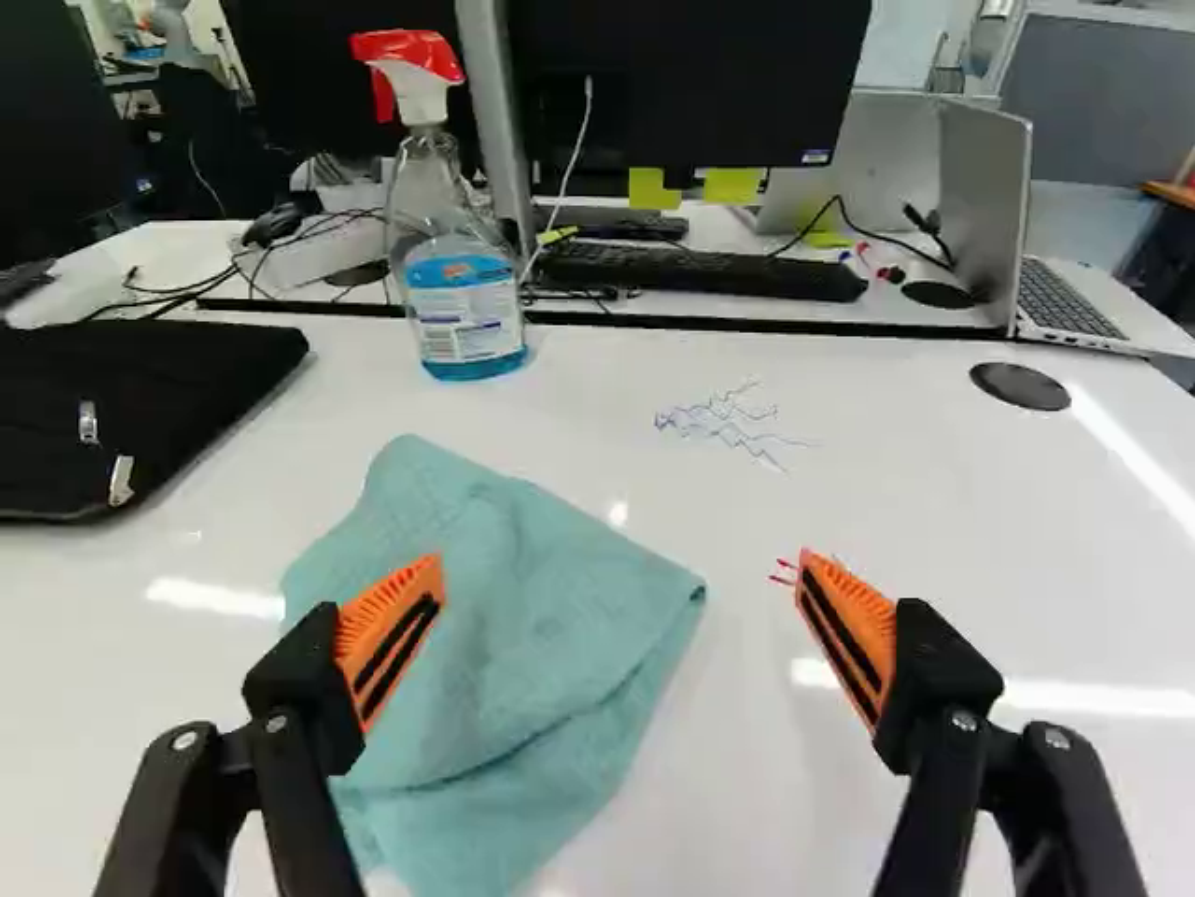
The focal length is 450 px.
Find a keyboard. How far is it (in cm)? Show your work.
Location: (574, 262)
Opposite edges: (540, 262), (862, 280)
Apparent size = √((862 - 540)² + (280 - 262)²) = 323 px
Real size ≈ 43.6 cm
Distance = focal length × real size / apparent size = 450 × 43.6 / 323 = 60.7 cm
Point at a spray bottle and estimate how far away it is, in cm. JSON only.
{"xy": [450, 256], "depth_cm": 39.1}
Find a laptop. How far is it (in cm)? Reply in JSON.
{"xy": [1052, 299], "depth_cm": 57.8}
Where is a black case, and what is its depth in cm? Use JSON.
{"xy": [109, 402], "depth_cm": 35.5}
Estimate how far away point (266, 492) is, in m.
0.348
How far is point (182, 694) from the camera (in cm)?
23.4
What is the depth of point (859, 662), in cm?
13.4
